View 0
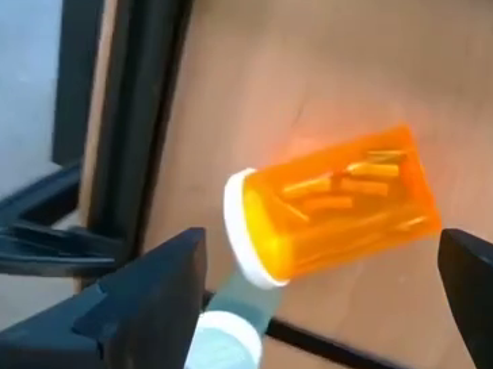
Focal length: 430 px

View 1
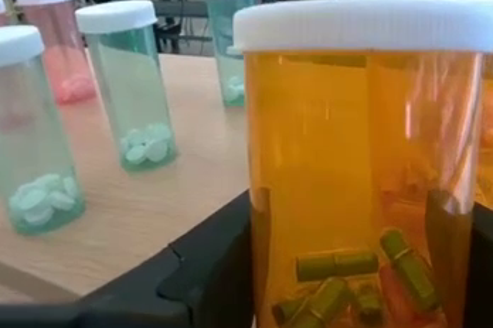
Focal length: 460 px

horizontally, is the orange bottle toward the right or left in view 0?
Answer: right
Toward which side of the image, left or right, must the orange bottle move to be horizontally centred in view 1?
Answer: left
